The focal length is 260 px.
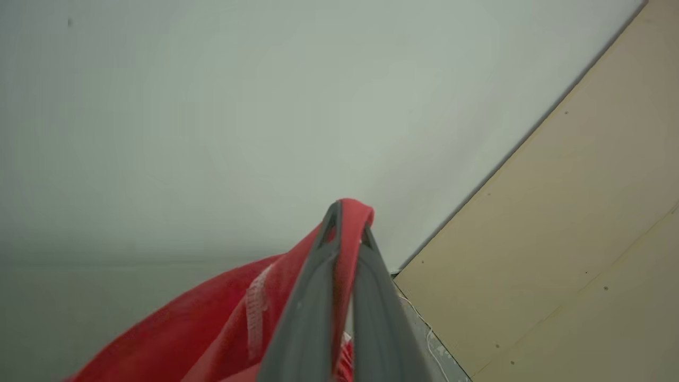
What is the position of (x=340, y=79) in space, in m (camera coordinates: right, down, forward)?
(0.006, -0.182, 0.454)

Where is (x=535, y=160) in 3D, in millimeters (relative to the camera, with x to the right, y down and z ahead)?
(657, -75, 841)

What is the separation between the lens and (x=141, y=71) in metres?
0.314

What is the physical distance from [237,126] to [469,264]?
90.4cm

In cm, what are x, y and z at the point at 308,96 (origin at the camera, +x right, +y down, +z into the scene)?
(-5.0, -14.9, 44.5)

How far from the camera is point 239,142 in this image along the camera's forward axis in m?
0.442

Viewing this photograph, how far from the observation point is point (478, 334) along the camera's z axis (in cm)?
86.0

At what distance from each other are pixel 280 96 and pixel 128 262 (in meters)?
0.415

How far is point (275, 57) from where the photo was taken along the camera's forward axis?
0.381 meters

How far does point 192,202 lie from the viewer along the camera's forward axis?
1.527 feet

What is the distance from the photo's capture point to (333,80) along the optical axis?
1.473 feet

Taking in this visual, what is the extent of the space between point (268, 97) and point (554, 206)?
2.933 feet

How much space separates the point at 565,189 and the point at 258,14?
3.099ft

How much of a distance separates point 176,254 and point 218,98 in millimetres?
342

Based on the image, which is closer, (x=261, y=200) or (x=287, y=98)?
(x=287, y=98)

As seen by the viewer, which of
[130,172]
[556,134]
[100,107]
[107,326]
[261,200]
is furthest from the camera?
[556,134]

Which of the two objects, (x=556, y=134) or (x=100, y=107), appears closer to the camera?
(x=100, y=107)

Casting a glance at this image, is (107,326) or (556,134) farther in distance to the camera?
(556,134)

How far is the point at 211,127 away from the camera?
0.402m

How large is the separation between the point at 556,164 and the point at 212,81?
974mm

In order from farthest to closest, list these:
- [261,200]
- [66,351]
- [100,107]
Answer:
[261,200] → [100,107] → [66,351]

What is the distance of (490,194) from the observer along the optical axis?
3.014 ft

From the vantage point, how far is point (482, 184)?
93.8 centimetres
